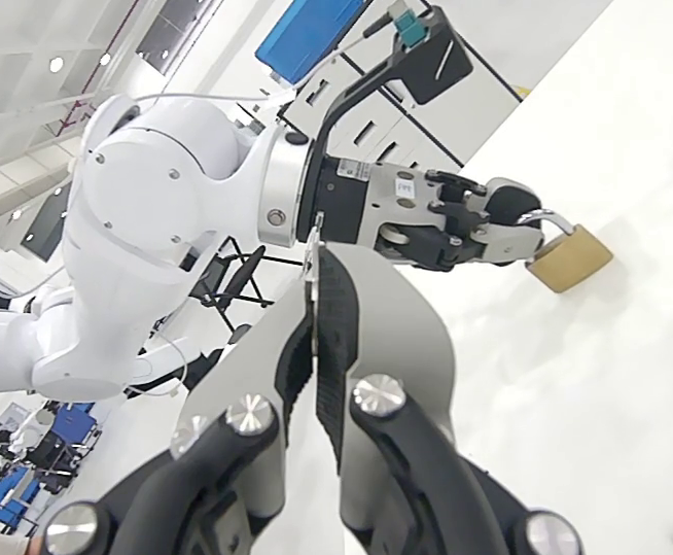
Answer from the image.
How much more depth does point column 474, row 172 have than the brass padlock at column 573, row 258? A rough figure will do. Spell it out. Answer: two hundred forty-eight millimetres
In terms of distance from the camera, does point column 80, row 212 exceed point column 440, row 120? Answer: no
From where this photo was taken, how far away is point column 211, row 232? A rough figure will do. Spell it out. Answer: three hundred twenty millimetres
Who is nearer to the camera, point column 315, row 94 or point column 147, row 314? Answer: point column 147, row 314
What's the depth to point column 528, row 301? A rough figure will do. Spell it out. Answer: three hundred seventy-seven millimetres
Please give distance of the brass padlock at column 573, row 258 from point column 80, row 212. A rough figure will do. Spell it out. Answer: three hundred twenty-six millimetres
